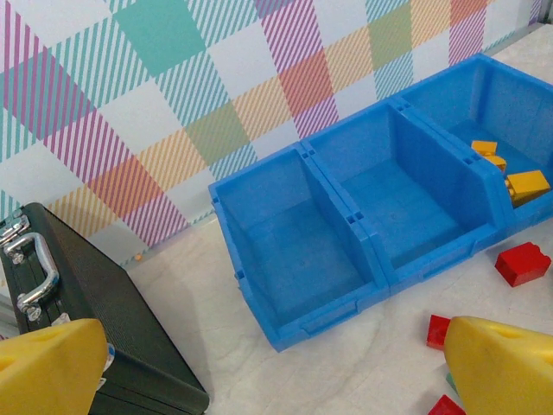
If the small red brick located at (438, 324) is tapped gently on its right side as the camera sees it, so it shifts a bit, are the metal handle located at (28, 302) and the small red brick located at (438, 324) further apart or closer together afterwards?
closer together
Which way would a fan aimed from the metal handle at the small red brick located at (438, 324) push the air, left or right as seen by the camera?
right
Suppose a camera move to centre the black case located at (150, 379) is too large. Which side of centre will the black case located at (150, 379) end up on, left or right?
right
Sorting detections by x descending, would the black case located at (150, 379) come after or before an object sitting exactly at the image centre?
after
